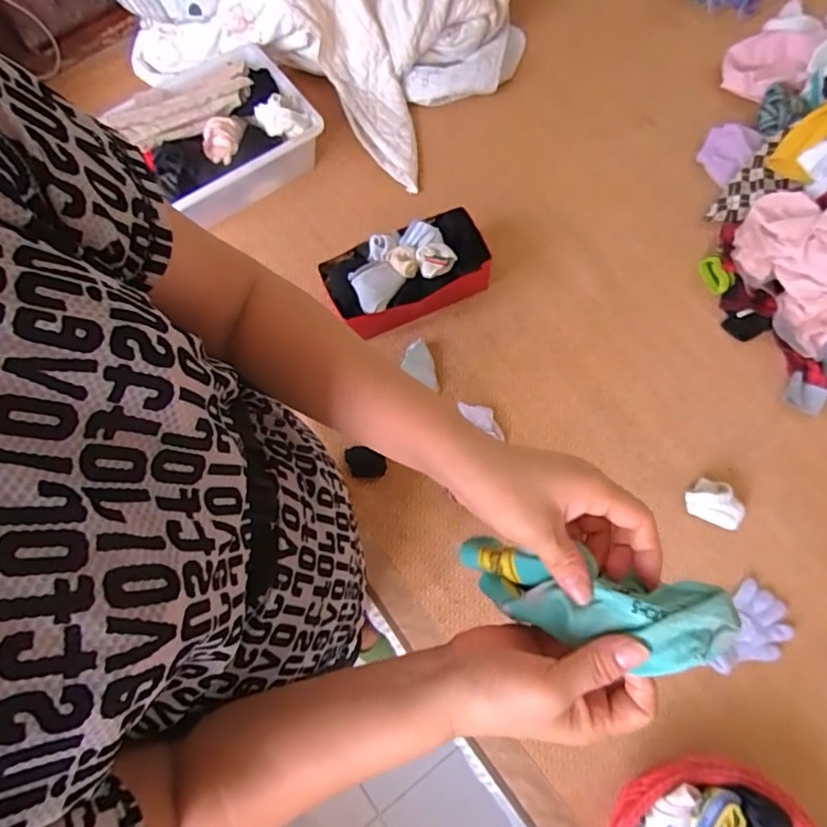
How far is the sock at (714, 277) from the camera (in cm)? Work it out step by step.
Edge pixels: (703, 258), (728, 290)
Real size: about 7.4 cm
Size in pixels = sqrt((728 - 703)^2 + (290 - 258)^2) = 41 px
Focal length: about 550 px
Distance from the camera = focal length * real size / size in pixels = 550 * 7.4 / 41 = 99.3 cm
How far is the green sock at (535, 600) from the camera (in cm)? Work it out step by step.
Edge pixels: (462, 565), (739, 627)
Real size: about 17.5 cm
Size in pixels = sqrt((739 - 462)^2 + (627 - 565)^2) = 284 px
Distance from the camera = focal length * real size / size in pixels = 550 * 17.5 / 284 = 33.9 cm
